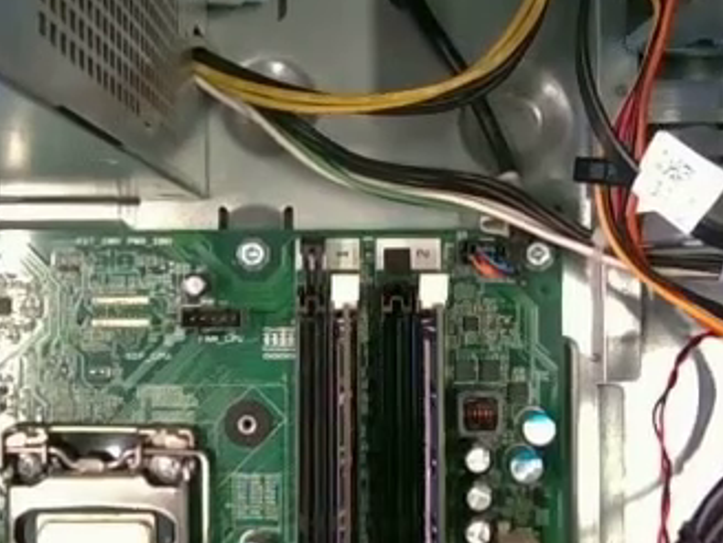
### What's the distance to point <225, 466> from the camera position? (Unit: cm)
I'd estimate 22.2 centimeters.

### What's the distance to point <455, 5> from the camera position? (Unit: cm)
I'd estimate 23.5 centimeters.

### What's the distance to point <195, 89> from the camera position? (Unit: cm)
I'd estimate 21.4 centimeters.

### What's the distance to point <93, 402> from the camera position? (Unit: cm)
I'd estimate 22.1 centimeters.

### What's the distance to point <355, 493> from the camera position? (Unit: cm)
I'd estimate 21.9 centimeters.

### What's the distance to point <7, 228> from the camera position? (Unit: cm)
I'd estimate 22.6 centimeters.

